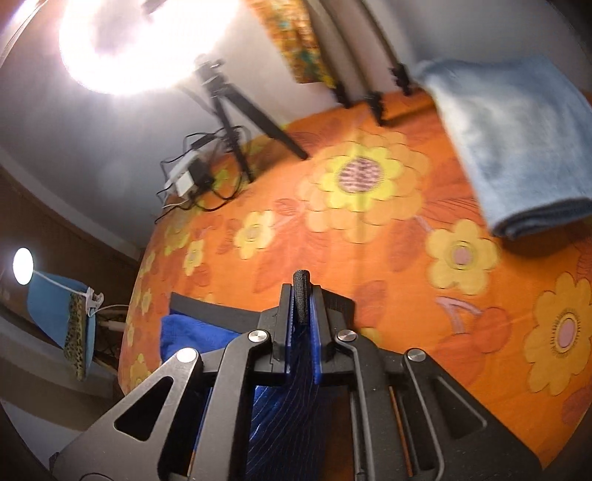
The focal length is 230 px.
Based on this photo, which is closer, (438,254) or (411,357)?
(411,357)

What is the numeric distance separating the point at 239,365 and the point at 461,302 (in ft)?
0.559

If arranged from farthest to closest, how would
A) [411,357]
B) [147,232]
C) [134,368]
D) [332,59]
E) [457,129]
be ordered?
1. [147,232]
2. [134,368]
3. [332,59]
4. [457,129]
5. [411,357]

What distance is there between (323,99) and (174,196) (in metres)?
0.446

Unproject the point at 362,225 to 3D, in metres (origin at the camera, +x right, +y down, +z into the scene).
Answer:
(0.067, -0.008, 0.225)

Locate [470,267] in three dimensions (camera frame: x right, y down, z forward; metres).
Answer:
(0.145, 0.028, 0.150)

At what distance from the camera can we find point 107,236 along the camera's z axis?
1.281 m

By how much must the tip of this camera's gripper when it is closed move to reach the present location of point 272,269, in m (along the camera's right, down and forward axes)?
(-0.029, 0.004, 0.132)

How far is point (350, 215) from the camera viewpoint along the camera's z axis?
0.785 feet

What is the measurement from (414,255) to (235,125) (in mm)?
406

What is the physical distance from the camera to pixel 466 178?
18.1 centimetres

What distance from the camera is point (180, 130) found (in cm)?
44.0

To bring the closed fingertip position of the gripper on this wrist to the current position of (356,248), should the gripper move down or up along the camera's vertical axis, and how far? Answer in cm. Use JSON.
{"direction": "up", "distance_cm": 2.2}

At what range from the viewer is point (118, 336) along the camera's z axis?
2.340 feet

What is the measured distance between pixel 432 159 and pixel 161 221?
2.143 feet

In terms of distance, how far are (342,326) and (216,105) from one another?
1.025 feet

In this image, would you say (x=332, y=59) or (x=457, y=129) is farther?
(x=332, y=59)

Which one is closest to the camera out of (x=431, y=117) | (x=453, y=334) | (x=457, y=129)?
(x=453, y=334)

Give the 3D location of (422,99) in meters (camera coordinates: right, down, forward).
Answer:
(0.187, -0.202, 0.260)

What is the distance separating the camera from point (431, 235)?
18.2 centimetres

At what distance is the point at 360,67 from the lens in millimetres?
213

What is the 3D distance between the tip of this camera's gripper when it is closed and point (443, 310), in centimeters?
12.0

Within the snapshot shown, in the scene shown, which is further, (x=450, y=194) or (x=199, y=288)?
(x=199, y=288)

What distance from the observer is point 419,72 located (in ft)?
0.725

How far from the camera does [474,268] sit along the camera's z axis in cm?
14.7

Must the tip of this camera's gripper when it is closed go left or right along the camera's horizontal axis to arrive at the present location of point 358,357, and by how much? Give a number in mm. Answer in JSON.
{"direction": "right", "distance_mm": 20}

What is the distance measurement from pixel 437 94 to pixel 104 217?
165.3 centimetres
